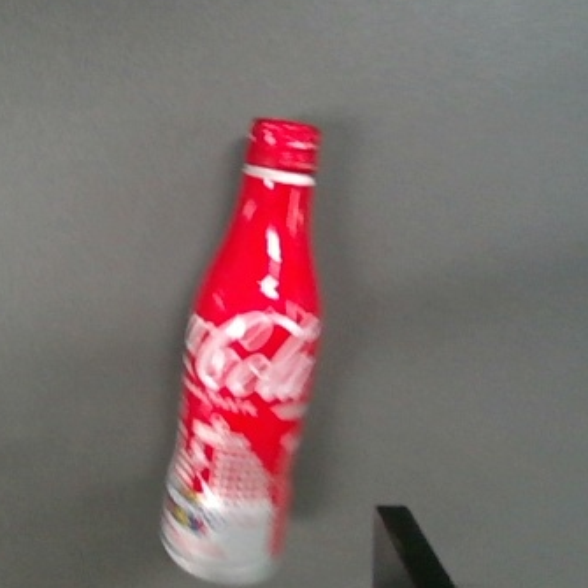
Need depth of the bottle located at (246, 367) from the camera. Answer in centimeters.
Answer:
Maybe 26.1 cm.
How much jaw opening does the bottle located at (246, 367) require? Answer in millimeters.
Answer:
Around 54 mm, I'd say.
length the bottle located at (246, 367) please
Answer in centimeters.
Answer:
Around 19.1 cm long.
